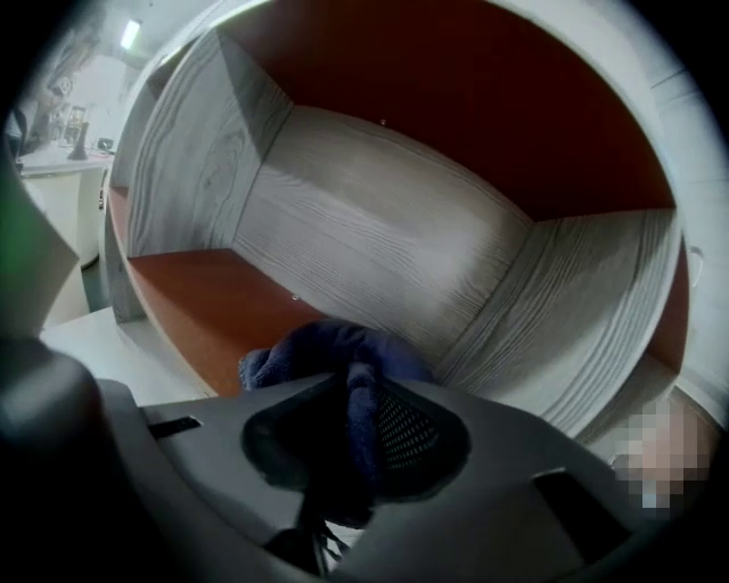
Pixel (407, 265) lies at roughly six inches from the camera.
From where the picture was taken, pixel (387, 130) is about five inches away.
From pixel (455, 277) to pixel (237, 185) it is ten inches.
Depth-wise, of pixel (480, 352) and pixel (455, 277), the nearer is pixel (480, 352).
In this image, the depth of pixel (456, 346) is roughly six inches.
